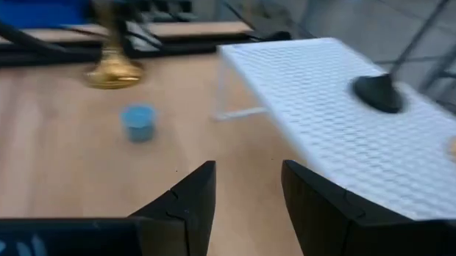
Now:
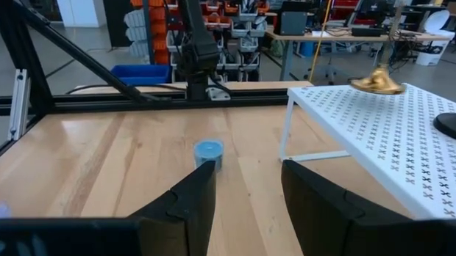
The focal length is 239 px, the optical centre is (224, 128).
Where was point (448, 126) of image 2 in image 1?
[363, 94]
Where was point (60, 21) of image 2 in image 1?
out of view
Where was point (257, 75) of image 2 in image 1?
[189, 4]
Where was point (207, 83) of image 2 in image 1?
[126, 29]
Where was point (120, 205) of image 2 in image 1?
[39, 193]
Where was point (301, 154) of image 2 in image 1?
[234, 110]
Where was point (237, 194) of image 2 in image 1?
[173, 162]
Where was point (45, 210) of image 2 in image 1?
out of view
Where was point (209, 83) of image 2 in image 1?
[131, 29]
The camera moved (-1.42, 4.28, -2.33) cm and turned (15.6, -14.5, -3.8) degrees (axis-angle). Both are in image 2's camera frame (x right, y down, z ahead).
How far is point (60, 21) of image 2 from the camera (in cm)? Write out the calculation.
Same point in image 1: out of view, so can't triangulate
Depth ≈ 480.1 cm
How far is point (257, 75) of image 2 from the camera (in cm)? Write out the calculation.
Same point in image 1: (189, 4)
Lens distortion: small
Without the rotation = (189, 4) rotated by (-15.6, 14.5, 3.8) degrees = (256, 78)
Parallax in y = 78 - 75 = 3 px, too small to triangulate
Depth ≈ 226.9 cm
